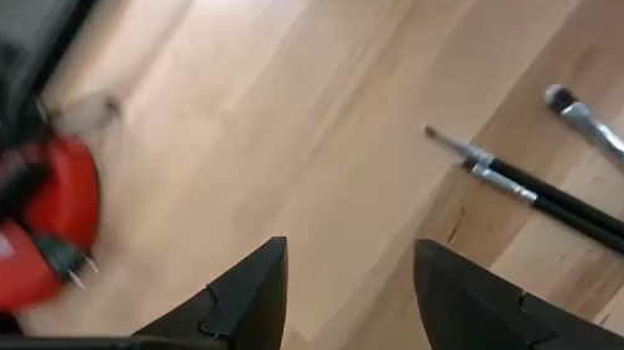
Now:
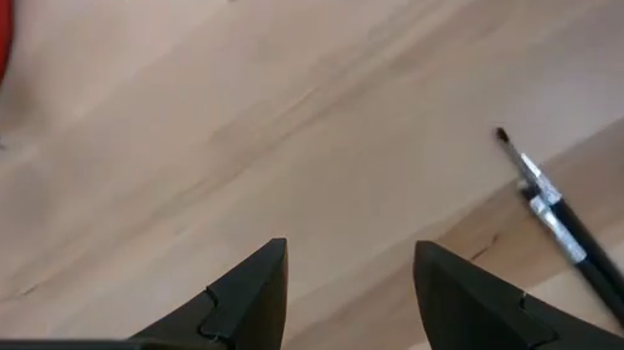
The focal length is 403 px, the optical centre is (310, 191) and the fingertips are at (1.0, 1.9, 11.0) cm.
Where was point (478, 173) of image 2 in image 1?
[426, 166]
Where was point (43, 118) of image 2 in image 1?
[125, 245]
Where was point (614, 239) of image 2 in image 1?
[559, 175]
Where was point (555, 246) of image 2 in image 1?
[513, 199]
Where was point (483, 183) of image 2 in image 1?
[432, 173]
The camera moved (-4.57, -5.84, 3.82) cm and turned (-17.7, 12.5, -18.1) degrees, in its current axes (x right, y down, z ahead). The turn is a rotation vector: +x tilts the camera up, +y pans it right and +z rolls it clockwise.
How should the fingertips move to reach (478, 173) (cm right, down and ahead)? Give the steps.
In image 1: (426, 166)
Lens distortion: small
With the camera's turn undone = (426, 166) rotated by (17.7, -12.5, 18.1) degrees = (362, 65)
Shift in x = 362 - 478 = -116 px
Pixels from centre = 362 - 310 = 52 px
Depth = (focal length · move right - pixels from centre · move ahead) / shift = (403 · (-4.57) - 52 · 3.82) / (-116) = (-1841.71 - 198.64) / (-116) = -2040.35 / (-116) = 17.6 cm
Right of the camera = (x - centre x) · depth / focal length = (478 - 310) · 17.6 / 403 = 7.3 cm
Down from the camera = (y - centre y) · depth / focal length = (173 - 191) · 17.6 / 403 = -0.8 cm
From the fingertips = (right, down, depth) - fingertips = (7.3, -0.8, 17.6) - (1.0, 1.9, 11.0) = (6.3, -2.7, 6.6) cm
Would closing now pinch that exact spot? no
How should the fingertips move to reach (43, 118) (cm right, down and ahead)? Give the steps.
In image 1: (125, 245)
Lens distortion: small
With the camera's turn undone = (125, 245) rotated by (17.7, -12.5, 18.1) degrees = (9, 32)
Shift in y = 32 - 118 = -86 px
Pixels from centre = 32 - 191 = -159 px
Depth = (focal length · move down - pixels from centre · move ahead) / shift = (403 · (-5.84) - (-159) · 3.82) / (-86) = (-2353.52 - (-607.38)) / (-86) = -1746.14 / (-86) = 20.3 cm
Right of the camera ≈ -13.7 cm
Down from the camera ≈ -3.8 cm
From the fingertips = (right, down, depth) - fingertips = (-13.7, -3.8, 20.3) - (1.0, 1.9, 11.0) = (-14.7, -5.7, 9.3) cm
Would closing now pinch that exact spot? no
